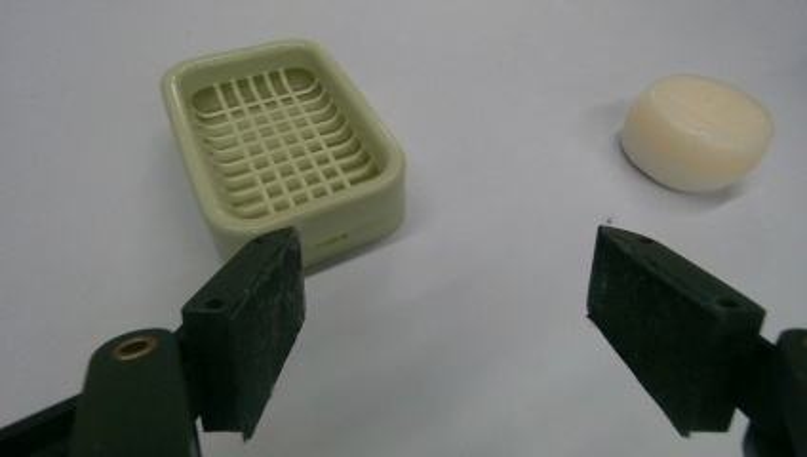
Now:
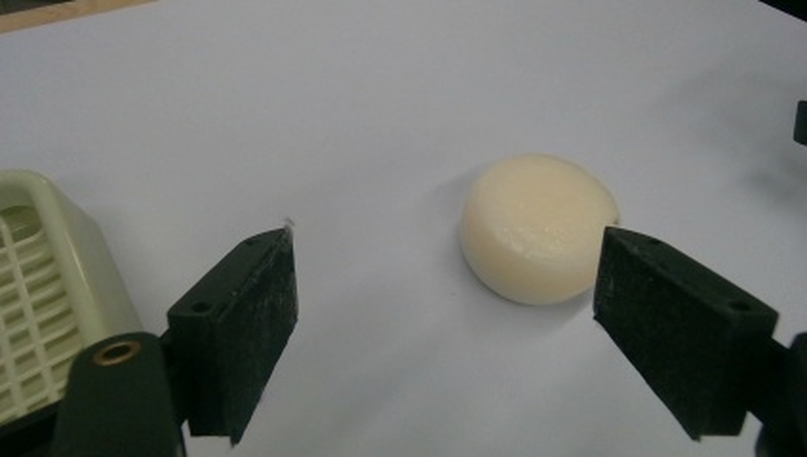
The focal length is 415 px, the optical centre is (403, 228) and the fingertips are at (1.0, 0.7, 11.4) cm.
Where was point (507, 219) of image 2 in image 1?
[680, 113]
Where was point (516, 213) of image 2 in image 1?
[688, 110]
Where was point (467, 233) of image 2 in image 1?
[634, 132]
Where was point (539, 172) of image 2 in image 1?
[703, 86]
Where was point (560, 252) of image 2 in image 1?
[728, 140]
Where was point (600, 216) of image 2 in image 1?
[759, 121]
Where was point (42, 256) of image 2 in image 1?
[317, 101]
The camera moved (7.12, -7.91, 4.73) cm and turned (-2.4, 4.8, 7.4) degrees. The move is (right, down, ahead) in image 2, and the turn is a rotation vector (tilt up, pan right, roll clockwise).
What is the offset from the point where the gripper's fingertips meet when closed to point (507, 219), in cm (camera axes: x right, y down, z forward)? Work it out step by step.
Match in image 1: (680, 113)
Lens distortion: small
Without the rotation = (680, 113) rotated by (2.4, -4.8, -7.4) degrees = (619, 69)
Parallax in y = 69 - 219 = -150 px
Pixels from centre = 69 - 228 = -159 px
Depth = (focal length * move down - pixels from centre * move ahead) / parallax = (415 * (-7.91) - (-159) * 4.73) / (-150) = (-3282.65 - (-752.07)) / (-150) = -2530.58 / (-150) = 16.9 cm
Right of the camera = (x - centre x) * depth / focal length = (507 - 403) * 16.9 / 415 = 4.2 cm
Down from the camera = (y - centre y) * depth / focal length = (219 - 228) * 16.9 / 415 = -0.4 cm
Offset = (right, down, depth) - fingertips = (4.2, -0.4, 16.9) - (1.0, 0.7, 11.4) = (3.2, -1.1, 5.5) cm
Between the fingers? no
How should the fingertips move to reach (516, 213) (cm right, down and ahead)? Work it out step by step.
Match in image 1: (688, 110)
Lens distortion: small
Without the rotation = (688, 110) rotated by (2.4, -4.8, -7.4) degrees = (626, 65)
Parallax in y = 65 - 213 = -148 px
Pixels from centre = 65 - 228 = -163 px
Depth = (focal length * move down - pixels from centre * move ahead) / parallax = (415 * (-7.91) - (-163) * 4.73) / (-148) = (-3282.65 - (-770.99)) / (-148) = -2511.66 / (-148) = 17.0 cm
Right of the camera = (x - centre x) * depth / focal length = (516 - 403) * 17.0 / 415 = 4.6 cm
Down from the camera = (y - centre y) * depth / focal length = (213 - 228) * 17.0 / 415 = -0.6 cm
Offset = (right, down, depth) - fingertips = (4.6, -0.6, 17.0) - (1.0, 0.7, 11.4) = (3.6, -1.3, 5.6) cm
Between the fingers? no
